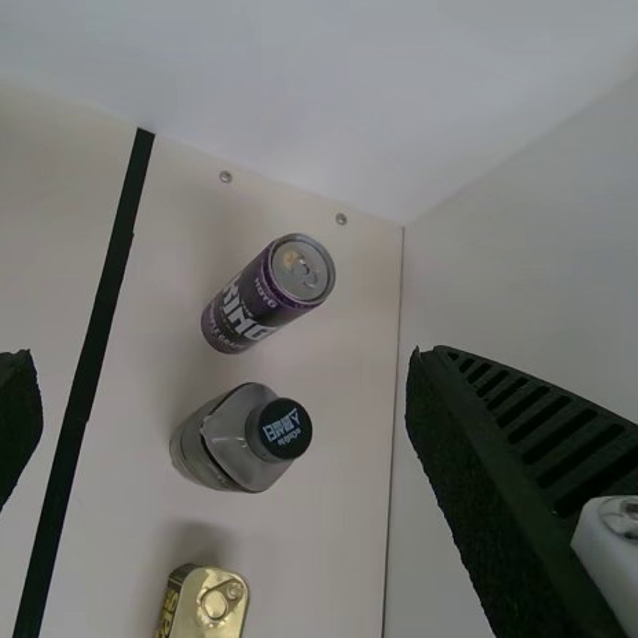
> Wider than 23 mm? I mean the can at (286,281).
Yes
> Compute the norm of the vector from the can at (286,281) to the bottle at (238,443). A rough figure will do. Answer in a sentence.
Measured point to point, the can at (286,281) and the bottle at (238,443) are 117 mm apart.
